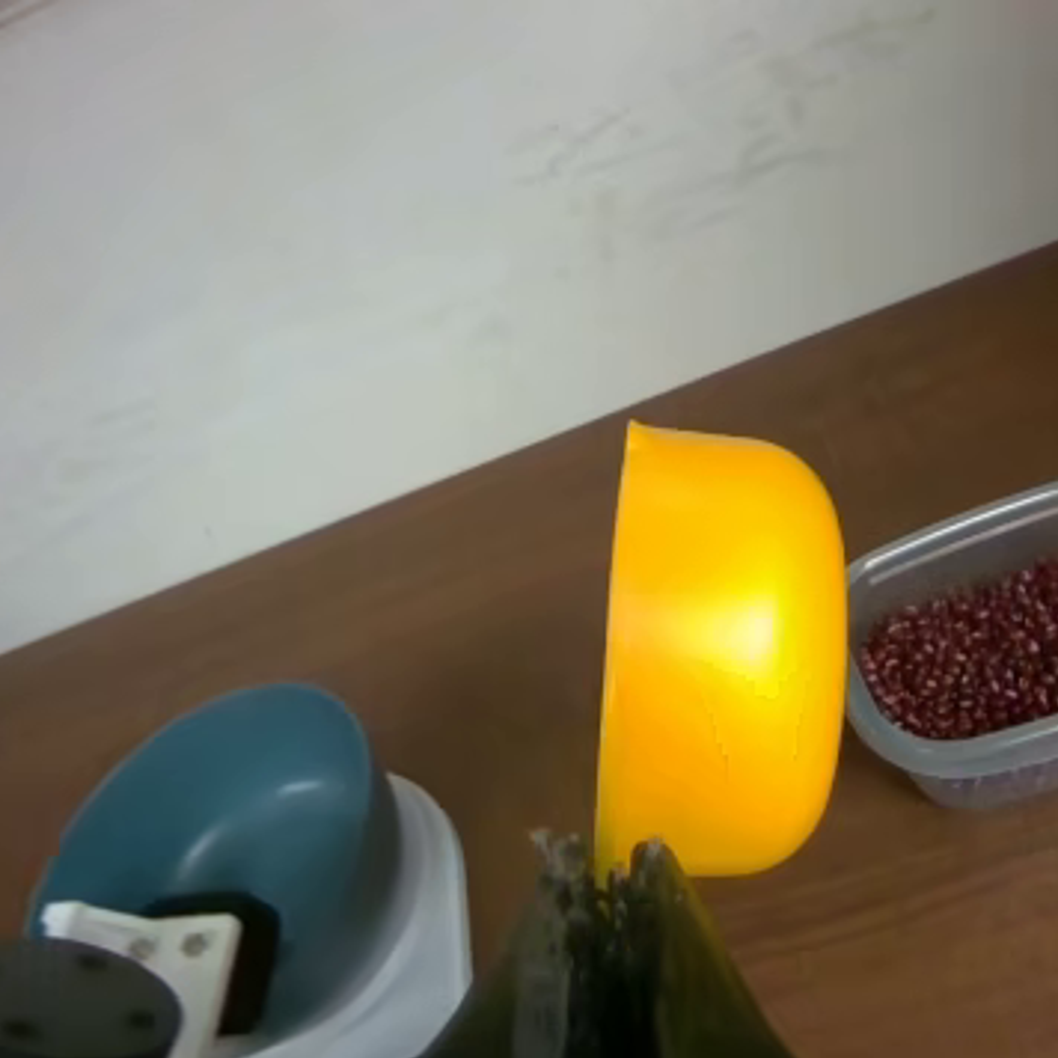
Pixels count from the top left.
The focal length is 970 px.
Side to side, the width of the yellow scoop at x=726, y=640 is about 2.9 cm.
